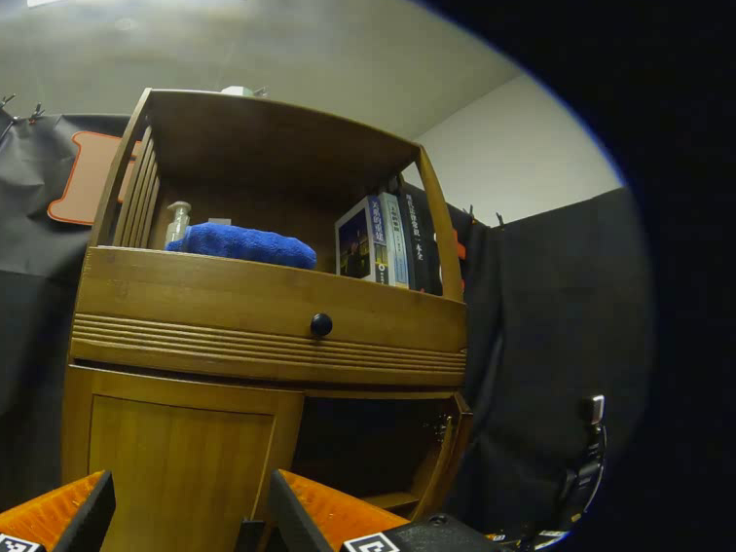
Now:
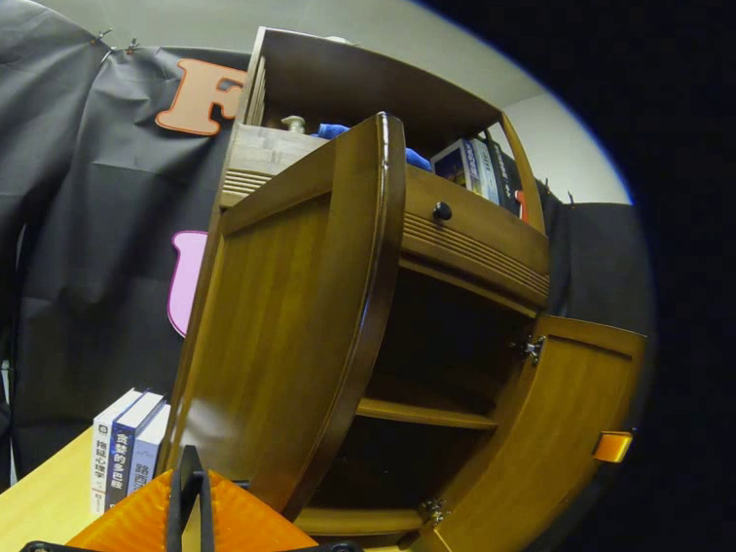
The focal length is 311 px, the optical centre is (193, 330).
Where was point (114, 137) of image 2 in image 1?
[6, 235]
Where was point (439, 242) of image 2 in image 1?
[320, 361]
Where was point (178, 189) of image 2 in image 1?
[71, 291]
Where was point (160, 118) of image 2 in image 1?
[51, 208]
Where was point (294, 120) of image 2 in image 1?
[180, 207]
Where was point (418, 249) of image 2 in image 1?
[294, 376]
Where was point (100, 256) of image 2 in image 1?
out of view
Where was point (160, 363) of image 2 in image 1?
hidden
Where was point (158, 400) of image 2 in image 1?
hidden
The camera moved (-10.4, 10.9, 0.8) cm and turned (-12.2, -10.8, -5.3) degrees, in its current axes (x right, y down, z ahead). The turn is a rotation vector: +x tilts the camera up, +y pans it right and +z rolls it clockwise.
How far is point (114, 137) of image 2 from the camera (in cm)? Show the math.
Same point in image 1: (6, 235)
Lens distortion: too large to triangulate
Depth ≈ 60.0 cm
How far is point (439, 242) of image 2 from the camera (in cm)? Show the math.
Same point in image 1: (320, 361)
Lens distortion: too large to triangulate
Depth ≈ 27.5 cm
